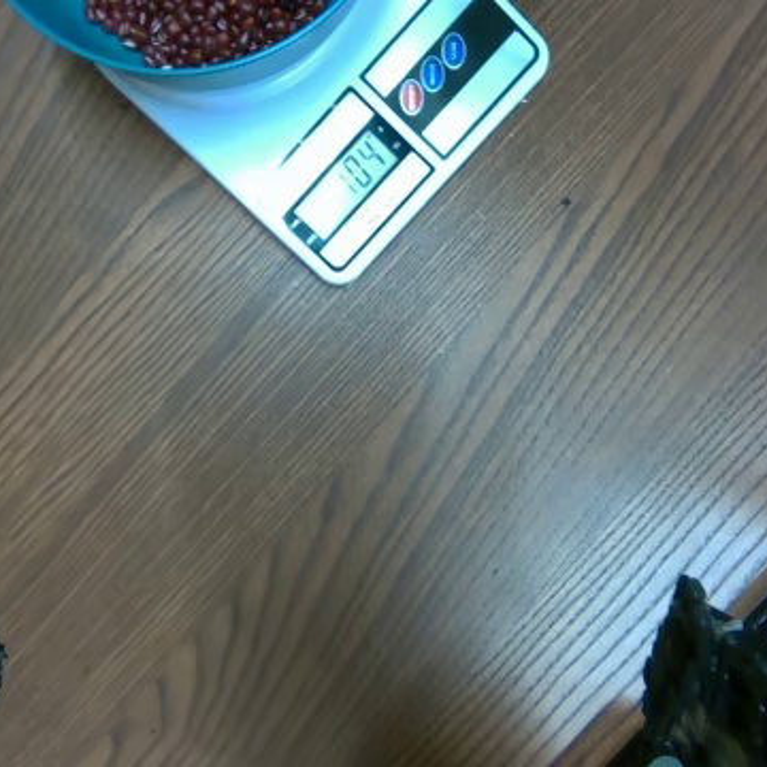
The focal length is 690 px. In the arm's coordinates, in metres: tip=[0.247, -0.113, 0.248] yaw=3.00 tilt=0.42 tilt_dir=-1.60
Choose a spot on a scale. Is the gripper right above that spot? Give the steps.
Scale: at (335, 139)
Spot straight below the gripper: (356, 433)
Offset right in the picture: about -0.012 m
Offset up in the picture: about 0.142 m
Picture right, in the arm's axes = (cos(yaw), sin(yaw)) = (cos(3.00), sin(3.00)) = (-0.990, 0.141)
Picture up, in the arm's axes = (-sin(yaw), cos(yaw)) = (-0.141, -0.990)
Move = offset right * picture right + offset up * picture up = -0.012 * (-0.990, 0.141) + 0.142 * (-0.141, -0.990) = (-0.008, -0.142) m
Goal = tip + move = (0.247, -0.113) + (-0.008, -0.142) = (0.239, -0.255) m
Distance to move = sqrt((-0.008)^2 + (-0.142)^2) = 0.142 m
Lined up (within 0.02 m)? 0.142 >= 0.02, so no
